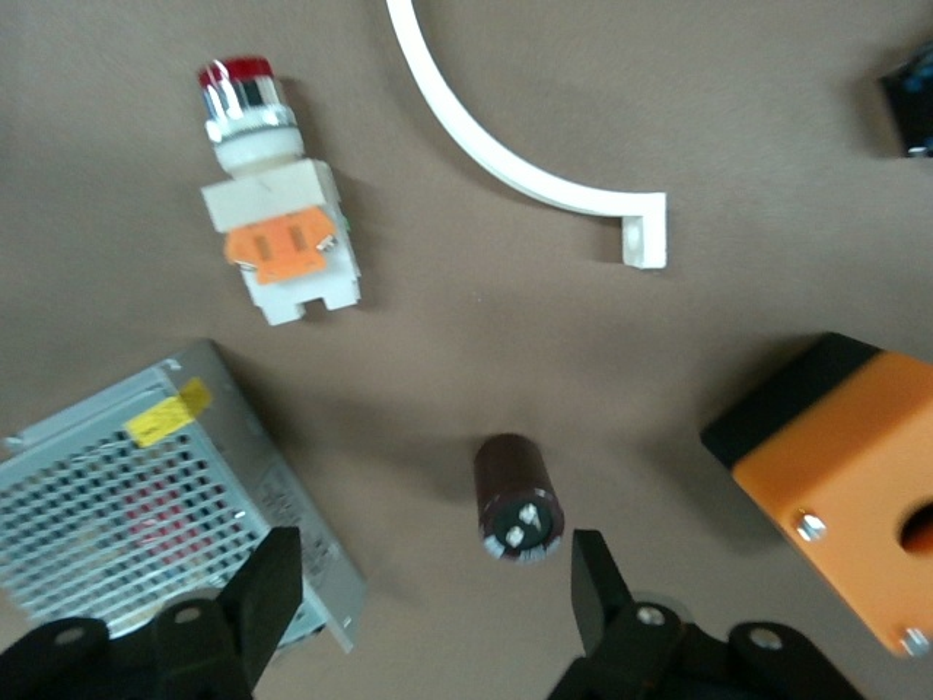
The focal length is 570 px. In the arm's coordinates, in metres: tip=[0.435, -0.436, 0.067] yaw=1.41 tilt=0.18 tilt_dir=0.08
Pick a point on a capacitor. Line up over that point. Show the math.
Capacitor: at (516, 499)
Going straight down, the gripper lands at: (438, 464)
Error right in the image ≈ 0.026 m
Error up in the image ≈ 0.009 m, after correcting for the viewing angle (in raw pixels, the point is below the landing spot)
Image right, in the arm's axes = (cos(yaw), sin(yaw)) = (cos(1.41), sin(1.41)) = (0.160, 0.987)
Image up, in the arm's axes = (-sin(yaw), cos(yaw)) = (-0.987, 0.160)
Move = error right × image right + error up × image up = 0.026 × (0.160, 0.987) + 0.009 × (-0.987, 0.160) = (-0.005, 0.027) m
Target = tip + move = (0.435, -0.436) + (-0.005, 0.027) = (0.430, -0.409) m
Distance to move = √((-0.005)² + 0.027²) = 0.027 m
Lined up already (within 0.02 m)? 0.027 ≥ 0.02, so no
